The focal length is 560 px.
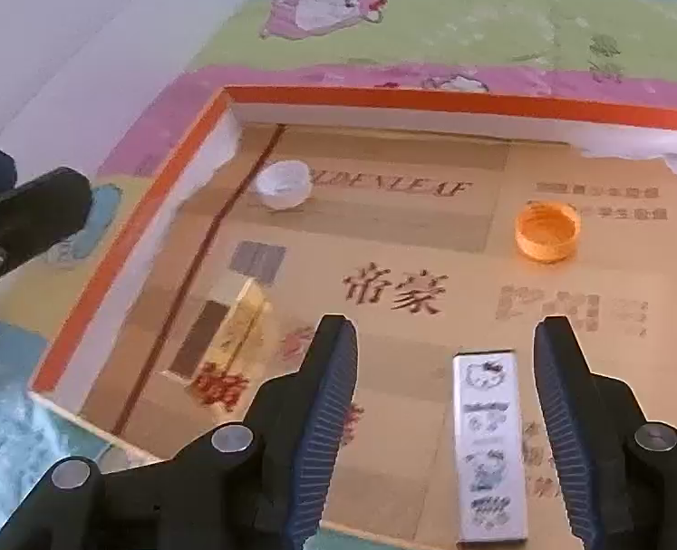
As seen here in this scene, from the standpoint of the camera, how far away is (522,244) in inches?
9.74

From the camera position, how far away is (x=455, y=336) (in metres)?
0.239

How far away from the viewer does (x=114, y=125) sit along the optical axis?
1.345 feet

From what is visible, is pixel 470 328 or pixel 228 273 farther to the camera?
pixel 228 273

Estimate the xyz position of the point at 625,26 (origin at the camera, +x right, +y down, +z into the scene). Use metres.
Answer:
(0.212, -0.184, 0.348)

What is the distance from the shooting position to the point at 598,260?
24.0cm

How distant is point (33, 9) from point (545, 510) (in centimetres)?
41.0

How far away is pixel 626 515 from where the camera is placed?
6.5cm

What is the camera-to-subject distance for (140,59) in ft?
1.377

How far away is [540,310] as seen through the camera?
0.767ft

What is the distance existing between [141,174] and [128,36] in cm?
12.6

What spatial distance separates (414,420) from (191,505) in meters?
0.163

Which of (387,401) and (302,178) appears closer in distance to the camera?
(387,401)

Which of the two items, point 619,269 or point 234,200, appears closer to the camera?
point 619,269

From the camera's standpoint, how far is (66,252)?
34.5 cm

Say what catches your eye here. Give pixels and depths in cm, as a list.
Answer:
- shallow orange-rimmed cardboard tray (459, 101): 29.4 cm
- white cartoon-printed box (488, 449): 19.7 cm
- white cap (285, 184): 30.6 cm
- orange cap (547, 231): 24.9 cm

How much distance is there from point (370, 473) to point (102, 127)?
32.7cm

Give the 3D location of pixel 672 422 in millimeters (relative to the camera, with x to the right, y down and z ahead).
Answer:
(128, 64, 189)
